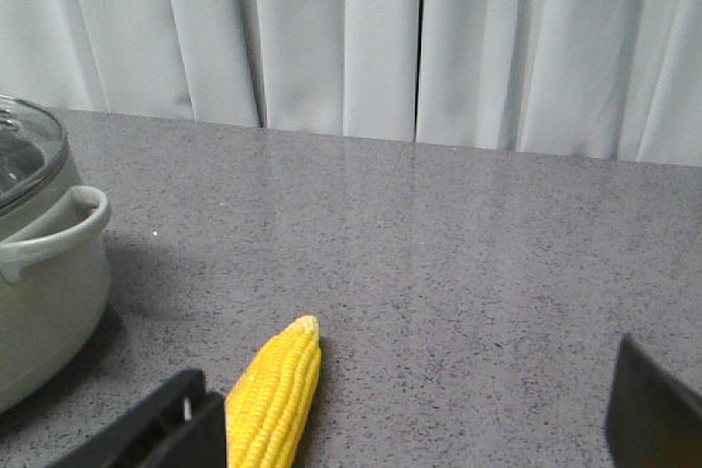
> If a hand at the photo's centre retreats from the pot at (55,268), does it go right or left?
Right.
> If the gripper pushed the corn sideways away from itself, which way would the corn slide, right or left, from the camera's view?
Left.
